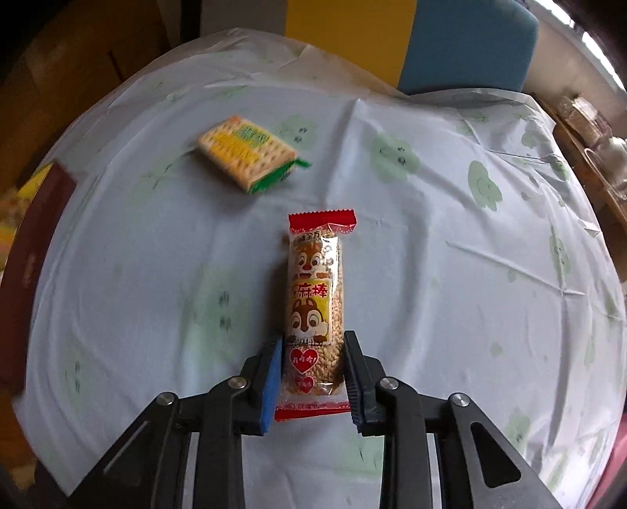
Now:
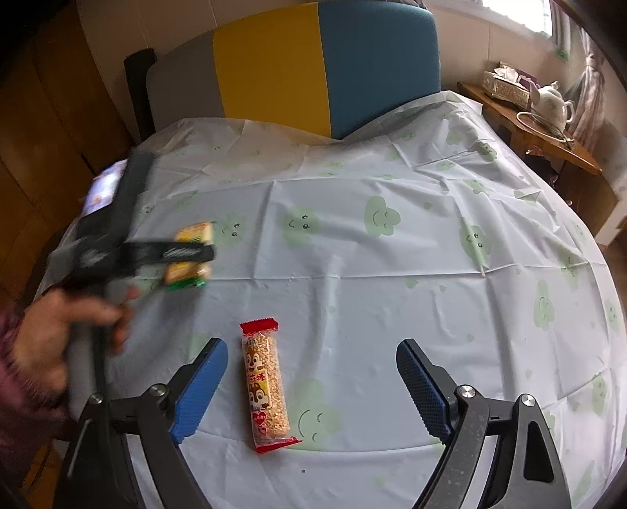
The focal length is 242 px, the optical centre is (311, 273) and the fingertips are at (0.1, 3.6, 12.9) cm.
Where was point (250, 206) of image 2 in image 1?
[324, 115]
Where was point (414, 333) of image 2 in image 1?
[506, 340]
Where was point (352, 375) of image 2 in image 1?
[442, 377]
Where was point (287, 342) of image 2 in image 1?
[365, 312]
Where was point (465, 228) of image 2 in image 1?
[553, 237]
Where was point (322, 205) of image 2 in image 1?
[420, 145]
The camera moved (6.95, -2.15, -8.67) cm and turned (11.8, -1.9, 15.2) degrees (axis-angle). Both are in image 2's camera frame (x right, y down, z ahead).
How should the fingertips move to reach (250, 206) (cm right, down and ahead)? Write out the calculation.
Match in image 1: (324, 115)
Lens distortion: large, but it mostly cancels out here
Without the rotation = (324, 115) rotated by (-11.8, 1.9, -15.2) degrees = (299, 179)
Parallax in x = 299 - 250 = 49 px
Pixels from centre = 299 - 311 = -12 px
Depth = (focal length * move right - pixels from centre * move ahead) / parallax = (242 * 6.95 - (-12) * (-8.67)) / 49 = (1681.9 - 104.04) / 49 = 1577.86 / 49 = 32.2 cm
Right of the camera: about -8.5 cm
Down from the camera: about -9.5 cm
Offset = (right, down, depth) - fingertips = (-8.5, -9.5, 32.2) - (0.1, 3.6, 12.9) = (-8.6, -13.1, 19.3) cm
Between the fingers? no
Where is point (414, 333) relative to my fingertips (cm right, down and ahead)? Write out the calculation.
Match in image 1: (506, 340)
Lens distortion: too large to triangulate
Estimated depth: about 20.6 cm
Right of the camera: about 9.6 cm
Down from the camera: about 5.6 cm
Offset = (right, down, depth) - fingertips = (9.6, 5.6, 20.6) - (0.1, 3.6, 12.9) = (9.5, 2.0, 7.7) cm
Between the fingers? no
